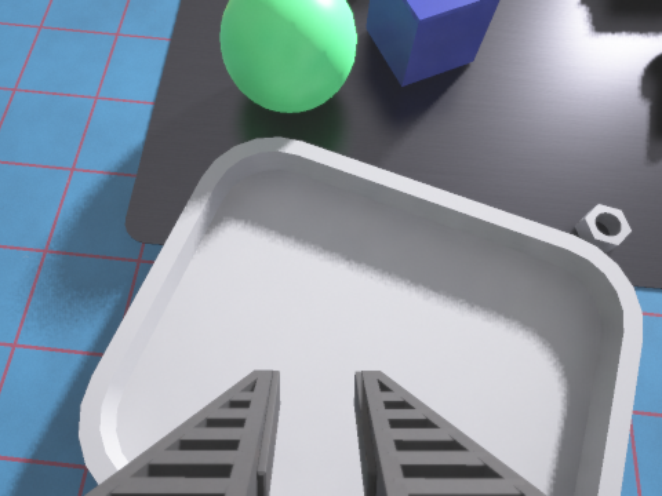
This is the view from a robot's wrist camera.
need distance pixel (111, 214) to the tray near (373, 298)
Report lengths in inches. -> About 5.3 in, straight-line.
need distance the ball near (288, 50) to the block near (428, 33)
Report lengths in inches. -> About 3.0 in, straight-line.
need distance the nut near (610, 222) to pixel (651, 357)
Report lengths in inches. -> About 2.6 in, straight-line.
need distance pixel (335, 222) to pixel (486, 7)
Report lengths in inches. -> About 5.1 in, straight-line.
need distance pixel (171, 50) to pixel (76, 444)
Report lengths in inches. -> About 8.3 in, straight-line.
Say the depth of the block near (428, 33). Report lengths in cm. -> Looks like 24.6 cm.
